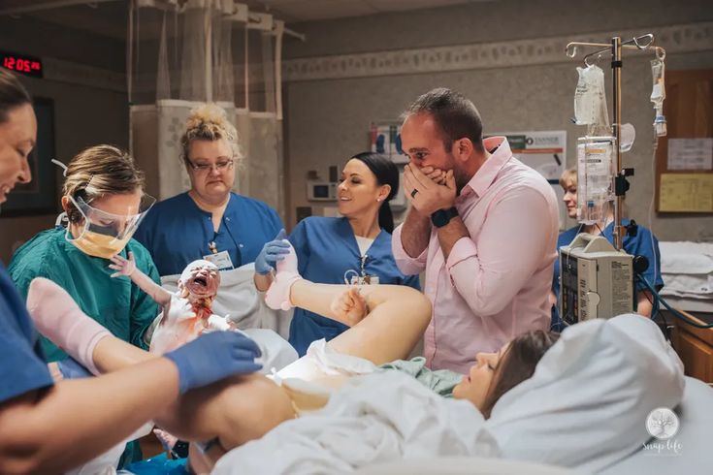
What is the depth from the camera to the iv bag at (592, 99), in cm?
176.6
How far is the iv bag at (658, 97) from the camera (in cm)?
182.9
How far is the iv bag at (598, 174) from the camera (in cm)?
168.4
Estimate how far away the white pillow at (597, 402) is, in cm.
104.3
